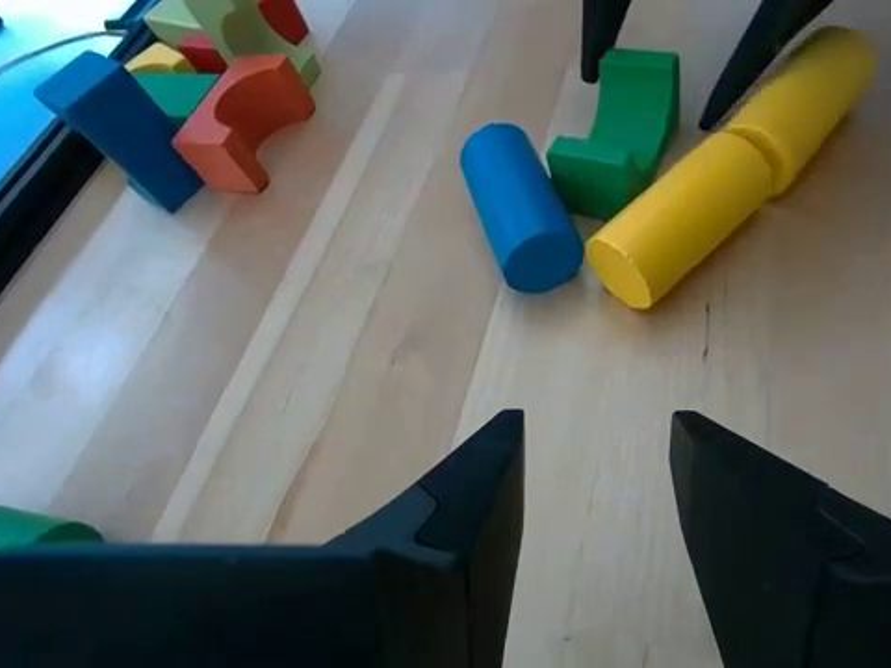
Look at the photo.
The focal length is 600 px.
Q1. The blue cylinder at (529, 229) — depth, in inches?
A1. 7.7

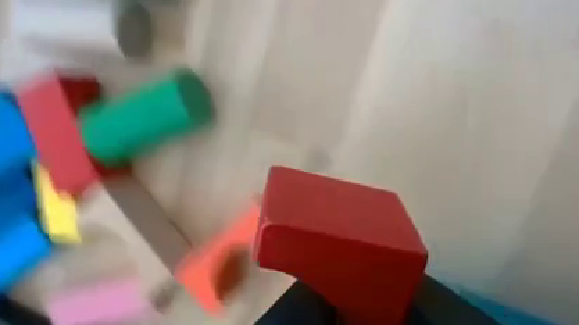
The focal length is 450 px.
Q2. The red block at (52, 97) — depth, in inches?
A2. 8.9

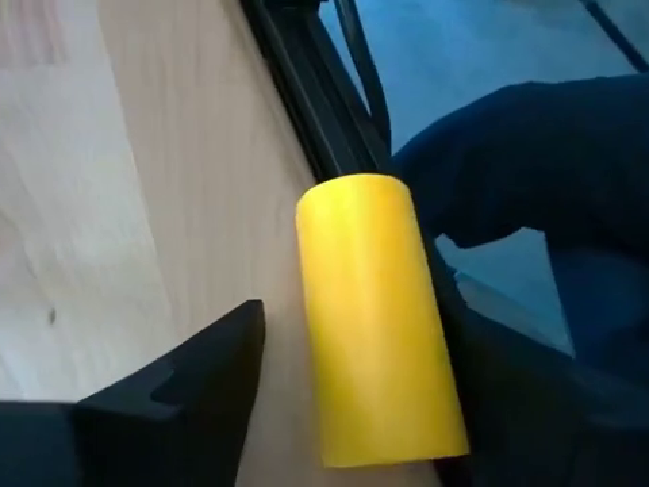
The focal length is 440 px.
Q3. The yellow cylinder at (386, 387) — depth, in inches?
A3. 3.3

